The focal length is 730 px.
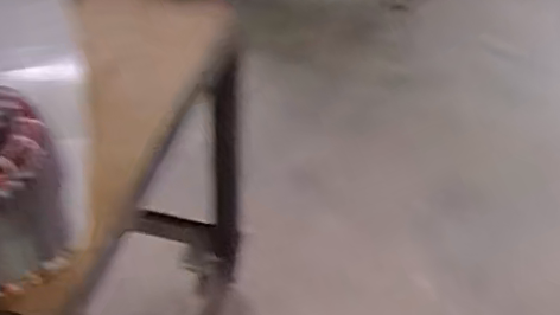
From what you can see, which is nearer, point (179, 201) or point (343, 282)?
point (179, 201)

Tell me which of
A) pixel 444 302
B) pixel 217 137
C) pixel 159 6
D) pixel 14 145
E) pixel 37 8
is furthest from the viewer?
pixel 444 302

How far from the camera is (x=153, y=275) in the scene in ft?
5.371

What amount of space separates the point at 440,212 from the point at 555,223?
30.0cm

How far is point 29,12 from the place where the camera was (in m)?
1.037

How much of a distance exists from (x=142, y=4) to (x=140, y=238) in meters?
0.592

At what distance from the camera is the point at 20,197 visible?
693 mm

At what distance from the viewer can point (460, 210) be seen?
78.60 inches

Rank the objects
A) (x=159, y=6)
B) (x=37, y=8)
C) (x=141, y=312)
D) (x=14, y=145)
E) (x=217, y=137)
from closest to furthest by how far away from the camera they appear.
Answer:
1. (x=14, y=145)
2. (x=37, y=8)
3. (x=159, y=6)
4. (x=217, y=137)
5. (x=141, y=312)

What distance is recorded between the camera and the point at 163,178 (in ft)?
5.102

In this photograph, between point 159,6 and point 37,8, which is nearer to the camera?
point 37,8

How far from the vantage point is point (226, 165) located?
1.501 metres

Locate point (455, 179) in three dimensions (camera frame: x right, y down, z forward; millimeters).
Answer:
(489, 62, 2029)

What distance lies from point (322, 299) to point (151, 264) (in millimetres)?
476

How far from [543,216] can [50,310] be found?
150.3cm

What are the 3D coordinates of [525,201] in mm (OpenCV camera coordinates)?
(660, 120, 1954)

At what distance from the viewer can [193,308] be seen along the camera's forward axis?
1629mm

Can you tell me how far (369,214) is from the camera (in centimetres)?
198.8

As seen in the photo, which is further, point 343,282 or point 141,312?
point 343,282

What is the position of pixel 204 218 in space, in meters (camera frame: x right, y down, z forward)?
(-0.166, 0.135, 1.603)

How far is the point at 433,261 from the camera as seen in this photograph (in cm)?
194.0

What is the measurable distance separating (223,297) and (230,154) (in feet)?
1.601

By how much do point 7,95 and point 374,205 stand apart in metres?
1.423
